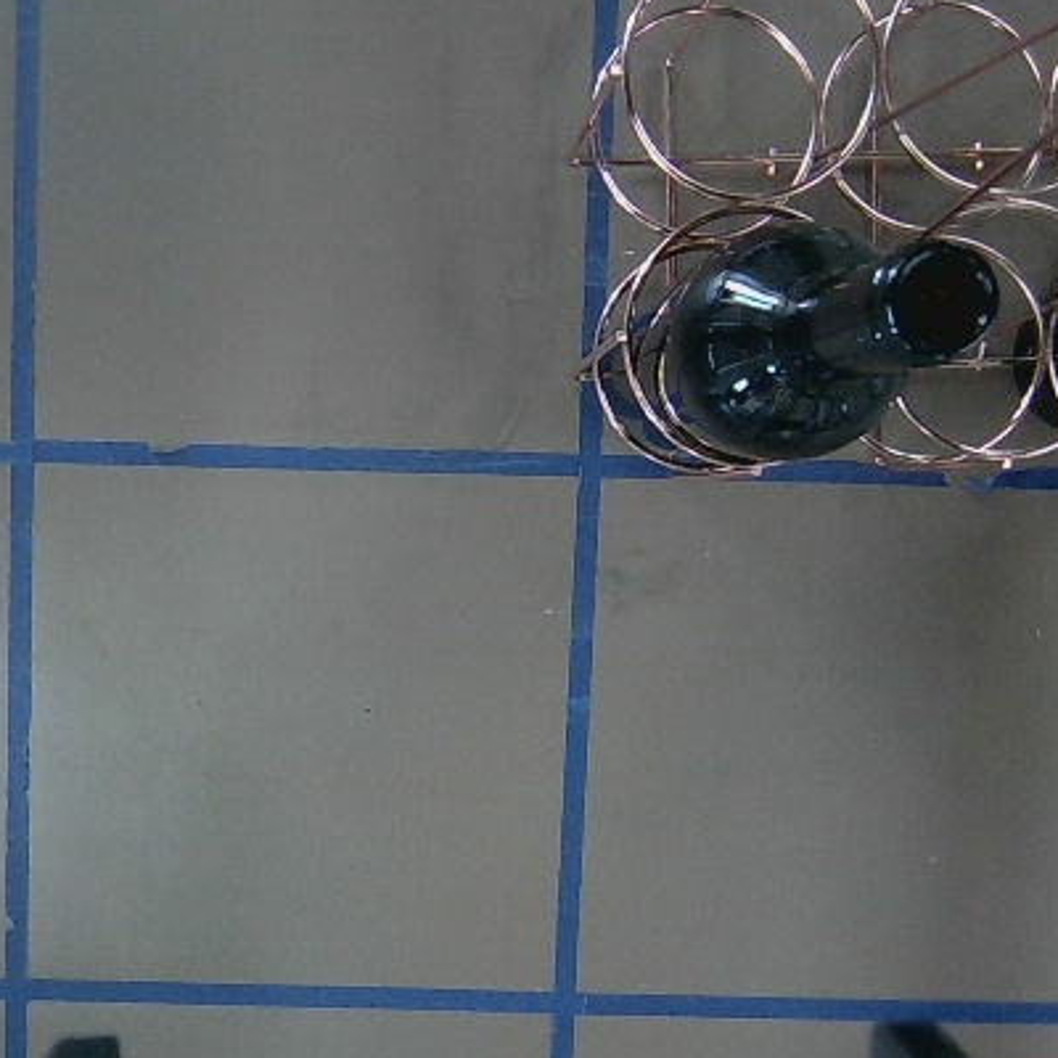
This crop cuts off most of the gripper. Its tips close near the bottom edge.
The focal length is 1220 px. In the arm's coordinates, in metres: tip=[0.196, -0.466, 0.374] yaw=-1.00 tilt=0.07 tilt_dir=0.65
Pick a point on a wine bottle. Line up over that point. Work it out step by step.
Wine bottle: pixel (794, 337)
Spot straight below the gripper: (433, 712)
Gap right in the picture: about 0.099 m
Gap up in the picture: about 0.126 m
Picture right, in the arm's axes = (cos(yaw), sin(yaw)) = (cos(-1.00), sin(-1.00)) = (0.540, -0.841)
Picture up, in the arm's axes = (-sin(yaw), cos(yaw)) = (0.841, 0.540)
Move = gap right * picture right + gap up * picture up = 0.099 * (0.540, -0.841) + 0.126 * (0.841, 0.540) = (0.159, -0.015) m
New position = tip + move = (0.196, -0.466) + (0.159, -0.015) = (0.355, -0.481) m
Length of the move = sqrt(0.159^2 + (-0.015)^2) = 0.160 m
Lined up before moving (within 0.02 m)? 0.160 >= 0.02, so no
